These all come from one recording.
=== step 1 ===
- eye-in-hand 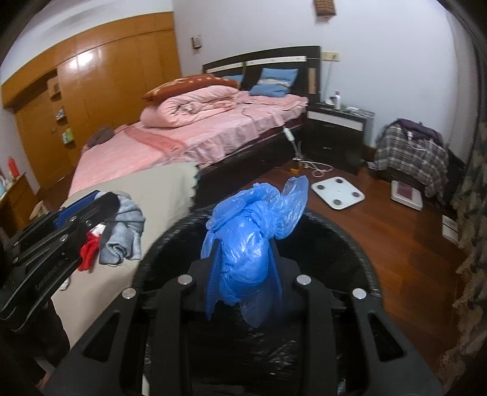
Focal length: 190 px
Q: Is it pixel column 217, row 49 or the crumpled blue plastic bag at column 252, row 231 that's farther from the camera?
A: pixel column 217, row 49
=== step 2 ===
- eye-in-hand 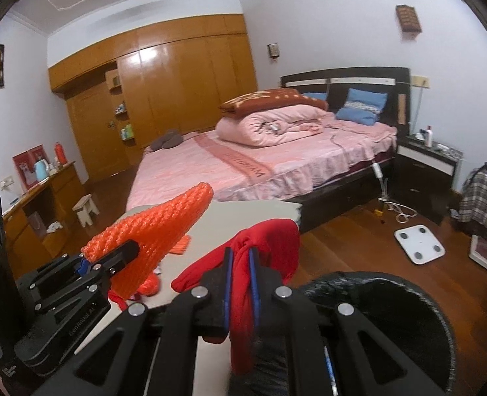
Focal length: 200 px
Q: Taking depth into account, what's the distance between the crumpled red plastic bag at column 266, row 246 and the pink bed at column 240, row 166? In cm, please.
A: 92
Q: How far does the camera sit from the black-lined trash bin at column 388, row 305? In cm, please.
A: 24
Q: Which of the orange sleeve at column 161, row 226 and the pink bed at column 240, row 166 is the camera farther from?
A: pink bed
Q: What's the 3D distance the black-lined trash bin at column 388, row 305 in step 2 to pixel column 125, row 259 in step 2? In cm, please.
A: 38
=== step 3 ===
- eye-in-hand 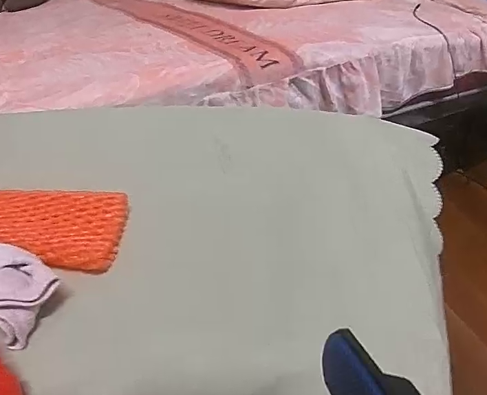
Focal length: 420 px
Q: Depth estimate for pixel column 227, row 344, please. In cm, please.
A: 20
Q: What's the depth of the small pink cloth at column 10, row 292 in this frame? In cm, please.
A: 19
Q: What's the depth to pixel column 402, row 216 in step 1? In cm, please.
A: 87
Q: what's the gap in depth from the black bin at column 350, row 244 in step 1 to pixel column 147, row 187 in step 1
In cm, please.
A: 23
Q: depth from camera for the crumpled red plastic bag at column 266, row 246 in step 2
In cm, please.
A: 13
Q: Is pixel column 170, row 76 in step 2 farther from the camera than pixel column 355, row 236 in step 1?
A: yes
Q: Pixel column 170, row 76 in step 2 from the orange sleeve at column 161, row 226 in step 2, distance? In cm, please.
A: 340
